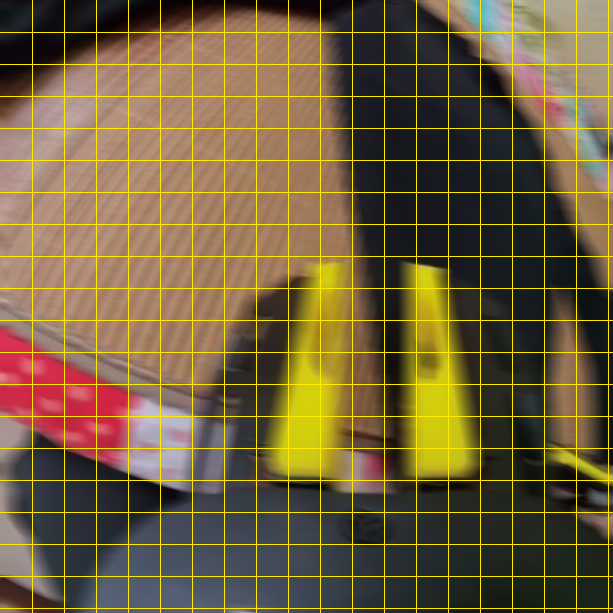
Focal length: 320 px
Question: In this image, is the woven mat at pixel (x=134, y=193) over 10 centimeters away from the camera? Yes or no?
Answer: Yes

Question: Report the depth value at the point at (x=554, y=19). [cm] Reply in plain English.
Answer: The depth of the point at (x=554, y=19) is 79.3 centimeters.

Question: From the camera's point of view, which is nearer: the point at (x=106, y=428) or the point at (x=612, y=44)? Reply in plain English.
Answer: Between the point at (x=106, y=428) and the point at (x=612, y=44), the lens is nearest to the point at (x=106, y=428).

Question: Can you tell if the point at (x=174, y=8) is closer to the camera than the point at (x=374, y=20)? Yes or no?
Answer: Yes

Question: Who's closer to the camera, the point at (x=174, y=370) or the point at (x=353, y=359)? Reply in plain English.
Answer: Between the point at (x=174, y=370) and the point at (x=353, y=359), the lens is nearest to the point at (x=174, y=370).

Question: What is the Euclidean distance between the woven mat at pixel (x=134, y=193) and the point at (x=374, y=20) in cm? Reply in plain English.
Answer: As the crow flies, the woven mat at pixel (x=134, y=193) to the point at (x=374, y=20) is 34.3 centimeters.

